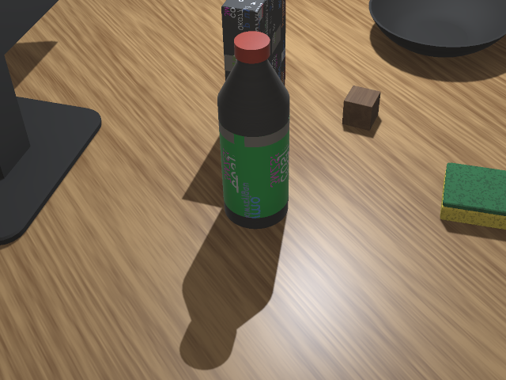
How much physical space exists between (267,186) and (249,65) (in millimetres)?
122

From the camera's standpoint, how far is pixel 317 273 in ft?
2.208

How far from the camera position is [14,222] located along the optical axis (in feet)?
2.354

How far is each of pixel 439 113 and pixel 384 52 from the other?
0.459 ft

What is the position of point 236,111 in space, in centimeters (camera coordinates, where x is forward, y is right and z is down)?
(63.0, -1.5, -6.7)

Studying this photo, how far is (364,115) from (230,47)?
17.6 cm

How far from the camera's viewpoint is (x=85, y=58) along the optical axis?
95.3cm

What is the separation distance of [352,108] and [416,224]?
0.547ft

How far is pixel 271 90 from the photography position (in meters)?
0.627

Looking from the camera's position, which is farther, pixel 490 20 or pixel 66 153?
pixel 490 20

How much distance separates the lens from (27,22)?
80.3 centimetres

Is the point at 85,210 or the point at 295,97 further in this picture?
the point at 295,97

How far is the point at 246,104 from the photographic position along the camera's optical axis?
2.051 ft

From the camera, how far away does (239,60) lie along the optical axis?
61.4cm

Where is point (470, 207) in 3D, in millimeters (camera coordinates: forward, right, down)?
(699, 206, 16)

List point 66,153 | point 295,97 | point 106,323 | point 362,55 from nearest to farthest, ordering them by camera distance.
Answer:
1. point 106,323
2. point 66,153
3. point 295,97
4. point 362,55

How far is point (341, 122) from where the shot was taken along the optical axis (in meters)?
0.840
